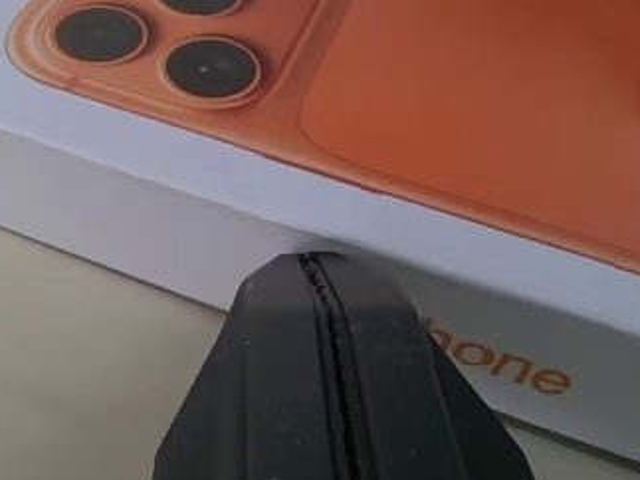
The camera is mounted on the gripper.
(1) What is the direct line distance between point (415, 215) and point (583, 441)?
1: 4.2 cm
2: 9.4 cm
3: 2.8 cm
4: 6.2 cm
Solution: 1
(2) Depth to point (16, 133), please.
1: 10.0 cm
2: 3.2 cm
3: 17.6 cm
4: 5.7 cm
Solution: 1
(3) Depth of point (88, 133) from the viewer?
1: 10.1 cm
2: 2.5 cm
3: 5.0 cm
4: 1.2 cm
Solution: 1
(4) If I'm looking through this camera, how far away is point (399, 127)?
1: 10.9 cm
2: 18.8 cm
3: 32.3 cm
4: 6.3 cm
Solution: 1
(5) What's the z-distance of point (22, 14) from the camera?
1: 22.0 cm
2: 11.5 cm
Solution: 2
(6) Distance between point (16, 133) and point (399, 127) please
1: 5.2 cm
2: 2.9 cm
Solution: 1
